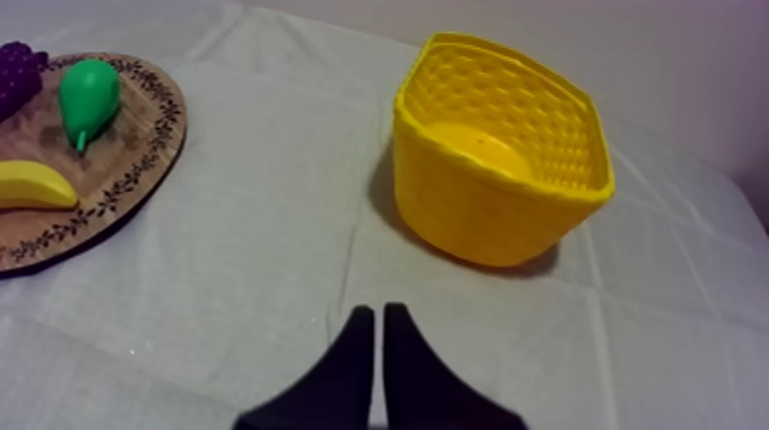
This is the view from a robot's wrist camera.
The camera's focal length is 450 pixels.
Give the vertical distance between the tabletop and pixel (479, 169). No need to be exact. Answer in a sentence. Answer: It's 10 cm up.
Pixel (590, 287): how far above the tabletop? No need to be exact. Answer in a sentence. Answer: It's 0 cm up.
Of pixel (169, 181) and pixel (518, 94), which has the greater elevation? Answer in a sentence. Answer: It's pixel (518, 94).
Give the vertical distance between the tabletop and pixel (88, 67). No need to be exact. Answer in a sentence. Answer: It's 6 cm up.
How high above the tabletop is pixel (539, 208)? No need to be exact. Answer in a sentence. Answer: Its height is 8 cm.
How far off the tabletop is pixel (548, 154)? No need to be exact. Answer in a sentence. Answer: Its height is 3 cm.
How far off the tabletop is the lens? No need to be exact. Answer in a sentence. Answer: The camera is at 26 cm.
